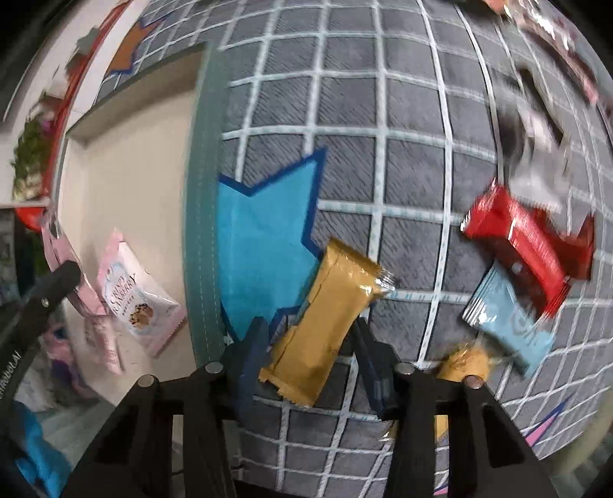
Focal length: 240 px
The point at 385,379 appears at a camera distance of 7 cm.
From the point at 176,144 to the point at 464,357 it is 24 cm.
The straight-line distance between the point at 159,184 and the point at 356,313 is 16 cm.
The point at 466,164 and the point at 385,379 sit about 12 cm from each other.
The camera sees the point at 312,261 at a depth of 13 cm.
In this photo, of the point at 466,164 and the point at 176,144, the more distant one is the point at 176,144.
The point at 356,313 lies at roughly 12 cm from the camera.
